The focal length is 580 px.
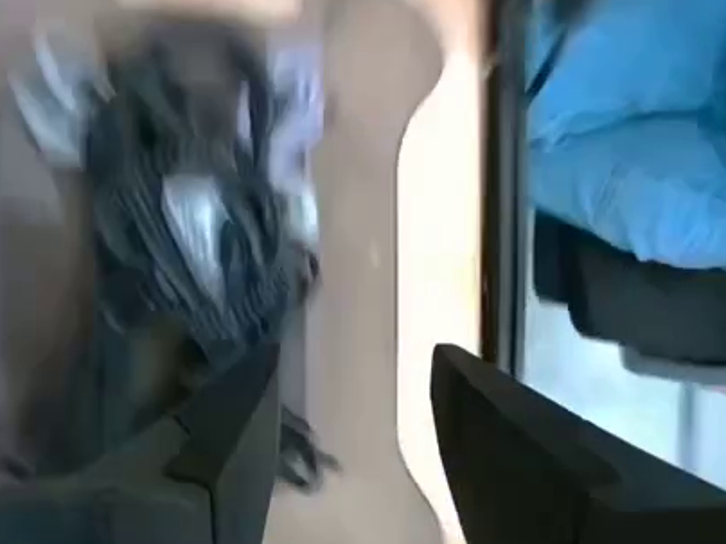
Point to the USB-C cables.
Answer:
[191, 234]

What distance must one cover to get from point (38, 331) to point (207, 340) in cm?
5.8

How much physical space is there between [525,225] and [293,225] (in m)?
0.146

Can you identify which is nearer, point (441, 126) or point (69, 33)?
point (69, 33)

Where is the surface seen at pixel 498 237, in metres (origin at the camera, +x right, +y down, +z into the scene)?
(0.068, -0.017, 0.303)

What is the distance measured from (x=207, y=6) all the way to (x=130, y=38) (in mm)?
33

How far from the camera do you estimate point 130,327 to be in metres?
0.197

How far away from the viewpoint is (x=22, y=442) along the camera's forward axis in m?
0.188

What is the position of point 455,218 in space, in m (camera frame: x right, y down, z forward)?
(0.044, -0.026, 0.289)

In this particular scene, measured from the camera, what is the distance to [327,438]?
260mm

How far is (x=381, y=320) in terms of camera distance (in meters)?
0.271

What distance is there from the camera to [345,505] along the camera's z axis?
10.65 inches

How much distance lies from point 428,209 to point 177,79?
5.34 inches

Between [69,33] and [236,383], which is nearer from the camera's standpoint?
[236,383]

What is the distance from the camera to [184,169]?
183 millimetres

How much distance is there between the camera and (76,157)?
17.9 centimetres

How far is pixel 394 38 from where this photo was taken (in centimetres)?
25.8
